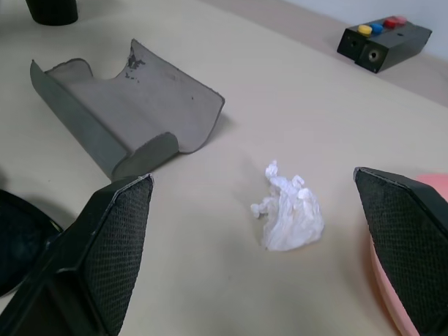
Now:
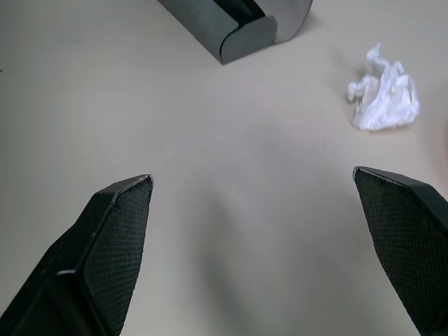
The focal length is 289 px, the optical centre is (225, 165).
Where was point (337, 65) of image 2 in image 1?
[244, 173]
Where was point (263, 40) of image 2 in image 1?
[163, 157]
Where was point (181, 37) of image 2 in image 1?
[75, 160]
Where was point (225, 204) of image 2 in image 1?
out of view
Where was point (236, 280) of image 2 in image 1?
out of view
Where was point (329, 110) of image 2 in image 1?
[236, 230]
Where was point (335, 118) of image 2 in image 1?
[243, 240]
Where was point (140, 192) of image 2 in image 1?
on the gripper
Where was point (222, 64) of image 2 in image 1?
hidden
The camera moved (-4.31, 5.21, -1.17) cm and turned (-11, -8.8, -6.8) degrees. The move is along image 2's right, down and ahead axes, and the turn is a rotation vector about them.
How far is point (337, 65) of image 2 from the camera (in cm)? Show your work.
In image 1: (244, 173)
Lens distortion: small
Without the rotation = (244, 173) rotated by (11, 8.8, 6.8) degrees = (292, 122)
Shift in y = 122 - 65 = 57 px
Pixels from centre = 122 - 165 = -43 px
Depth = (focal length * move down - pixels from centre * move ahead) / shift = (289 * 5.21 - (-43) * (-1.17)) / 57 = (1505.69 - 50.31) / 57 = 1455.38 / 57 = 25.5 cm
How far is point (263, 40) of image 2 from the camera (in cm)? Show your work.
In image 1: (163, 157)
Lens distortion: small
Without the rotation = (163, 157) rotated by (11, 8.8, 6.8) degrees = (212, 96)
Shift in y = 96 - 40 = 56 px
Pixels from centre = 96 - 165 = -69 px
Depth = (focal length * move down - pixels from centre * move ahead) / shift = (289 * 5.21 - (-69) * (-1.17)) / 56 = (1505.69 - 80.73) / 56 = 1424.96 / 56 = 25.4 cm
